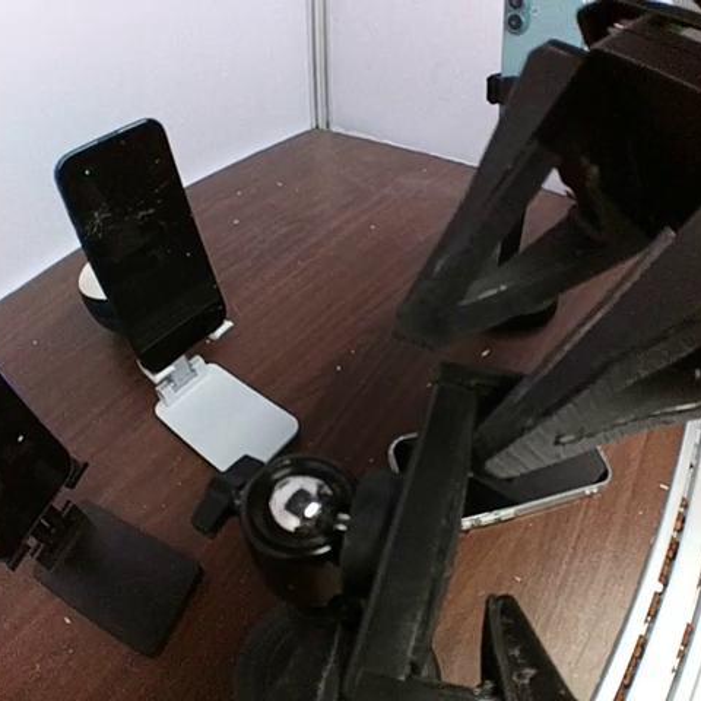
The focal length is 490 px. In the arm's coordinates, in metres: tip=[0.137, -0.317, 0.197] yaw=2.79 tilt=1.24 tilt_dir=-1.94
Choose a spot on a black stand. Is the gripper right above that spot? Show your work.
Black stand: at (121, 577)
Where the gripper would land: (421, 620)
Error right in the picture ≈ -0.180 m
Error up in the picture ≈ 0.058 m
Picture right, in the arm's axes = (cos(yaw), sin(yaw)) = (cos(2.79), sin(2.79)) = (-0.939, 0.344)
Picture up, in the arm's axes = (-sin(yaw), cos(yaw)) = (-0.344, -0.939)
Move = error right · picture right + error up · picture up = -0.180 · (-0.939, 0.344) + 0.058 · (-0.344, -0.939) = (0.149, -0.116) m
Target = tip + move = (0.137, -0.317) + (0.149, -0.116) = (0.286, -0.433) m
Distance to move = √(0.149² + (-0.116)²) = 0.189 m
Lined up (within 0.02 m)? 0.189 ≥ 0.02, so no
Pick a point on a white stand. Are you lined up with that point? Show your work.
White stand: at (225, 419)
Where the gripper would land: (421, 620)
Error right in the picture ≈ -0.138 m
Error up in the picture ≈ 0.190 m
Picture right, in the arm's axes = (cos(yaw), sin(yaw)) = (cos(2.79), sin(2.79)) = (-0.939, 0.344)
Picture up, in the arm's axes = (-sin(yaw), cos(yaw)) = (-0.344, -0.939)
Move = error right · picture right + error up · picture up = -0.138 · (-0.939, 0.344) + 0.190 · (-0.344, -0.939) = (0.064, -0.226) m
Target = tip + move = (0.137, -0.317) + (0.064, -0.226) = (0.201, -0.543) m
Distance to move = √(0.064² + (-0.226)²) = 0.235 m
Lined up (within 0.02 m)? 0.235 ≥ 0.02, so no
